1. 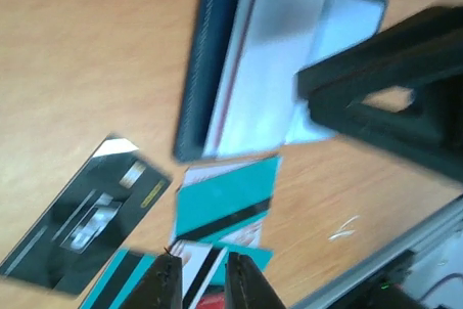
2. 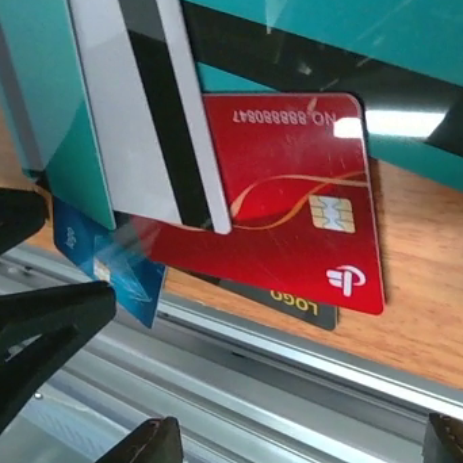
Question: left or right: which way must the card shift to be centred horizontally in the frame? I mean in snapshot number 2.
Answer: left

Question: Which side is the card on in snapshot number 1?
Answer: left

